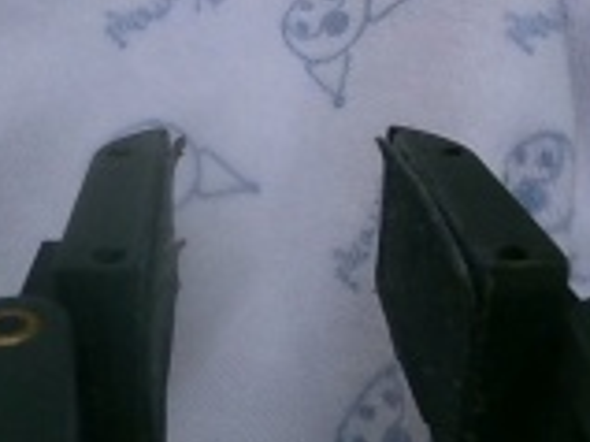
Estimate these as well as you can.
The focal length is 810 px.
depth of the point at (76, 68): 14 cm
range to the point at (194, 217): 13 cm
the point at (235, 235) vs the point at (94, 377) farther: The point at (235, 235)
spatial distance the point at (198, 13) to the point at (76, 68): 3 cm
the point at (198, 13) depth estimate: 16 cm
